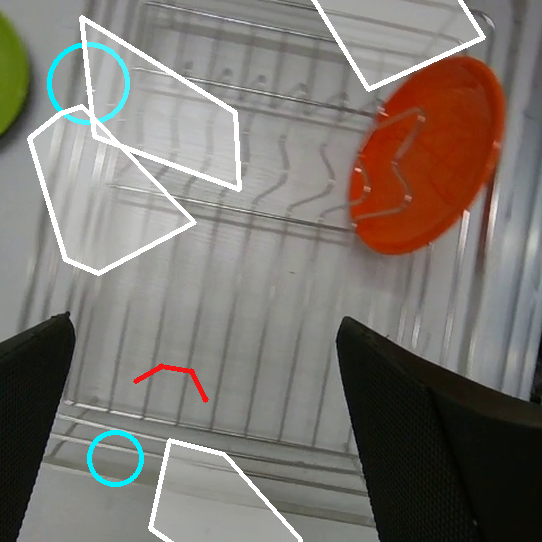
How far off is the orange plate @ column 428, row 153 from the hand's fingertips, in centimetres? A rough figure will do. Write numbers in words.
twenty-six centimetres
